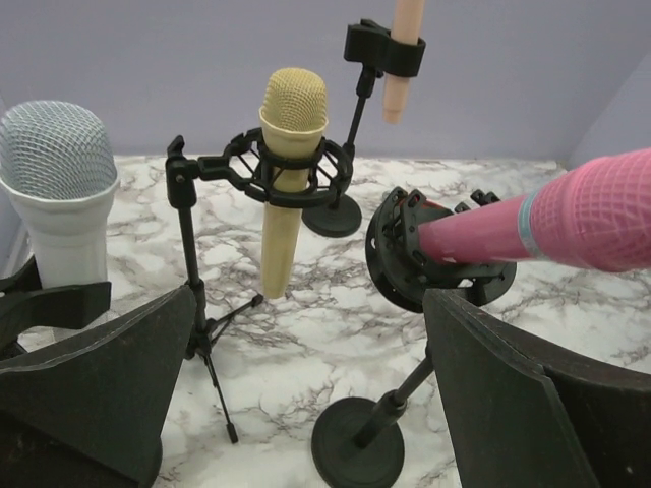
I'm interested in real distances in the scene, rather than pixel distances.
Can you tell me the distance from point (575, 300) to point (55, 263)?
0.755 meters

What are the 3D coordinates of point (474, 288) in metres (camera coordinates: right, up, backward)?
(0.101, -0.027, -0.274)

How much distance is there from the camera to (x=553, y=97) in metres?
0.860

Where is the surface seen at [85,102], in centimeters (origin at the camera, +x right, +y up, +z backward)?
(-40.3, 24.4, -65.5)

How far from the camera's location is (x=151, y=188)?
27.00 inches

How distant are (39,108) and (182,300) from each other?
4.60 inches

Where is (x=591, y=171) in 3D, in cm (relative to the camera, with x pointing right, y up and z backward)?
(9.9, 2.9, -14.9)

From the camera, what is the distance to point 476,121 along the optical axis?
0.864 metres

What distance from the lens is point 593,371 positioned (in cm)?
7.2

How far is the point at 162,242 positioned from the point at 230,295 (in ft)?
0.475

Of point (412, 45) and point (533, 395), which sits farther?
point (412, 45)

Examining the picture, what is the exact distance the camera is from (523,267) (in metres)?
0.719

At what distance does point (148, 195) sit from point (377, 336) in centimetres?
44.6

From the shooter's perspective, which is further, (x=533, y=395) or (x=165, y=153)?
(x=165, y=153)

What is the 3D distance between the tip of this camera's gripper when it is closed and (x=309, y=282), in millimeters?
466

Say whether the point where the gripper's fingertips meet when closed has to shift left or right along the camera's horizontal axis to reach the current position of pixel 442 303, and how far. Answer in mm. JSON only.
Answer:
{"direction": "right", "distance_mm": 43}

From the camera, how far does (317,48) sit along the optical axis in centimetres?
67.2

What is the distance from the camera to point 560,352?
0.282 ft

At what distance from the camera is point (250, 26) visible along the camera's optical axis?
2.043 ft

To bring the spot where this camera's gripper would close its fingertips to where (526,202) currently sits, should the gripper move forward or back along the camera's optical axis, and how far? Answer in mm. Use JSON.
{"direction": "forward", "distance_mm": 21}

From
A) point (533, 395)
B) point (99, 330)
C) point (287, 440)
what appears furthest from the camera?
point (287, 440)

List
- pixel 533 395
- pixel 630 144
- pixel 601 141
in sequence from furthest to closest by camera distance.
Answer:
pixel 601 141, pixel 630 144, pixel 533 395

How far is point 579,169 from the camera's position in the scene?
0.153 metres

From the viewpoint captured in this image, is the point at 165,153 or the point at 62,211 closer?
the point at 62,211

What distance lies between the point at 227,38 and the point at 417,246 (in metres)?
0.546

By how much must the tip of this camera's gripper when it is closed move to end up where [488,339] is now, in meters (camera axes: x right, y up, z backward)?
(0.045, -0.003, 0.055)

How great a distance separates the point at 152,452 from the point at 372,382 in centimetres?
43.9
